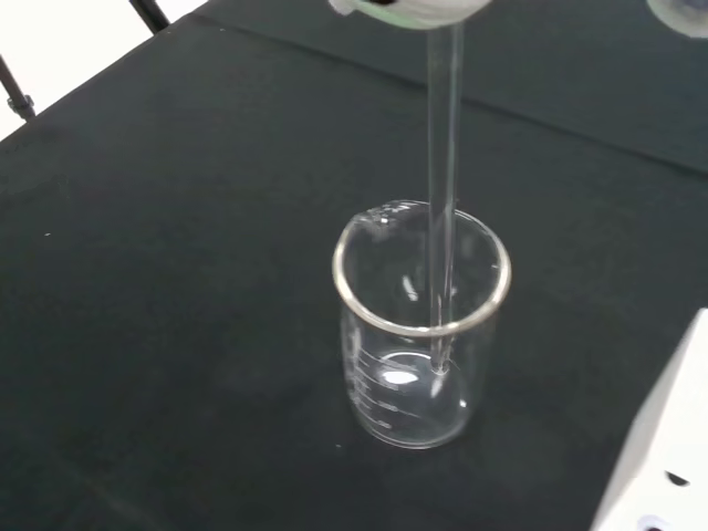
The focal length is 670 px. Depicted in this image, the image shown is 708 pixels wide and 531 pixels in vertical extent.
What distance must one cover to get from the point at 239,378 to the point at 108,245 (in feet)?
0.418

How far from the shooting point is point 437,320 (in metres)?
0.311

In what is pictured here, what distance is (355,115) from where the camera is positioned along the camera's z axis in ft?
1.574

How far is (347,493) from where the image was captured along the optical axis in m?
0.298

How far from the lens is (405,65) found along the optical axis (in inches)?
20.47

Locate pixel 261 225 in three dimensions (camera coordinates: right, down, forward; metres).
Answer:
(-0.058, -0.025, 0.409)

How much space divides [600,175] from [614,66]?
0.129 metres

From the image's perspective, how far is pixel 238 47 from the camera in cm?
54.2

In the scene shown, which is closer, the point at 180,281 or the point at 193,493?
the point at 193,493

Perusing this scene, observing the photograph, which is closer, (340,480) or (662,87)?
(340,480)

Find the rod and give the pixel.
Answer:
[443, 199]

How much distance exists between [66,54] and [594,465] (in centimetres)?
106.6

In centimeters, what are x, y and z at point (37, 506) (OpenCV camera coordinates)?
(-13.9, 10.5, 29.7)

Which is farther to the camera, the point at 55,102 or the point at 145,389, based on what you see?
the point at 55,102

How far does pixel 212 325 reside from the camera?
0.360m

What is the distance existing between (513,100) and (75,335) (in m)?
0.331

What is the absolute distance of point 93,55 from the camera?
1.098m

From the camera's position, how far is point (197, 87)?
0.506m
